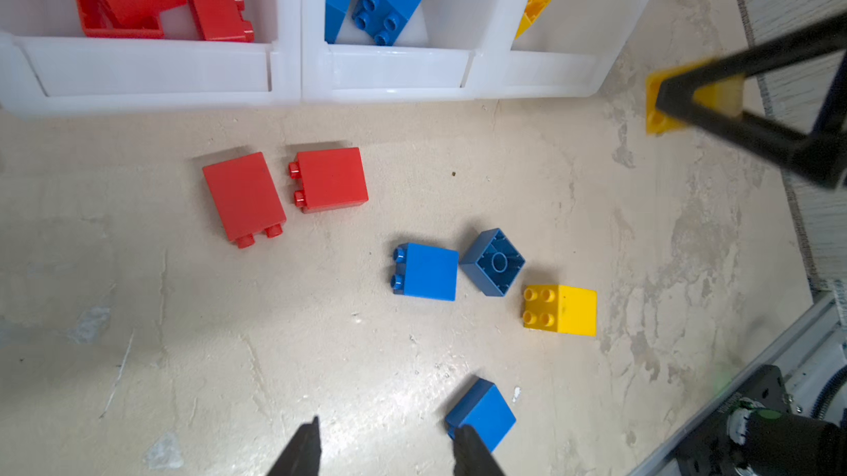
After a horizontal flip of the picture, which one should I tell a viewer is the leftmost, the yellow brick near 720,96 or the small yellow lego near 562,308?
the yellow brick
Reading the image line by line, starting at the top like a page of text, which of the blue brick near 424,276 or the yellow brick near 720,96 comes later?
the blue brick
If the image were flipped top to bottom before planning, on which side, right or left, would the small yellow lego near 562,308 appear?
right
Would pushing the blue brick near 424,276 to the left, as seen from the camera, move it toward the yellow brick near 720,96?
no
